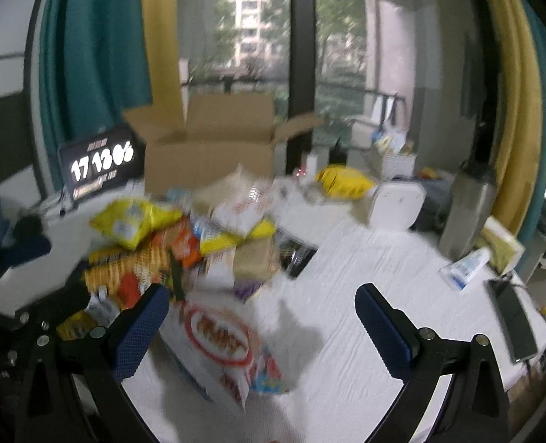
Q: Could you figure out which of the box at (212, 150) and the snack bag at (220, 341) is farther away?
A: box
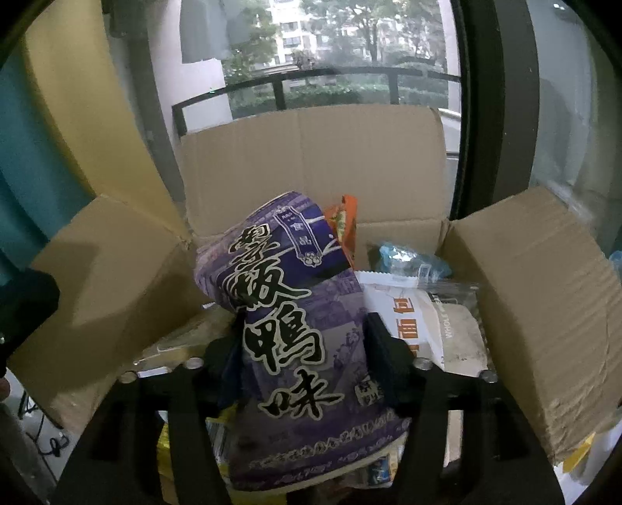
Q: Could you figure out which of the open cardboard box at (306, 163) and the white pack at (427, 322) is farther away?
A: open cardboard box
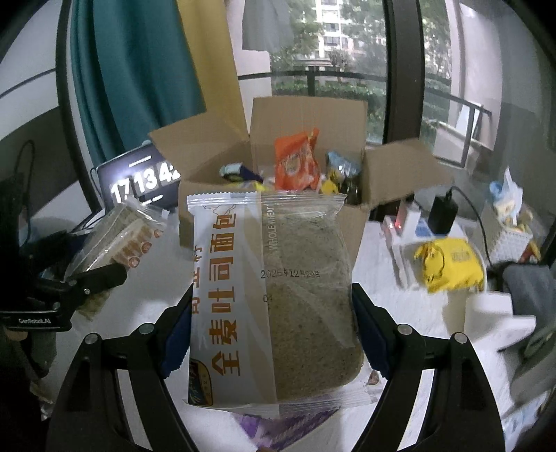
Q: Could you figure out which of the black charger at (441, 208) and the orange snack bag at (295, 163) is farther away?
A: orange snack bag
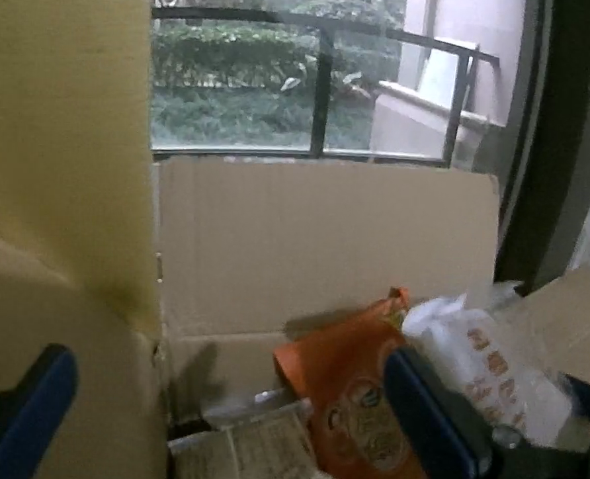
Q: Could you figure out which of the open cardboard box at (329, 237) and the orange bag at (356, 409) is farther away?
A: open cardboard box
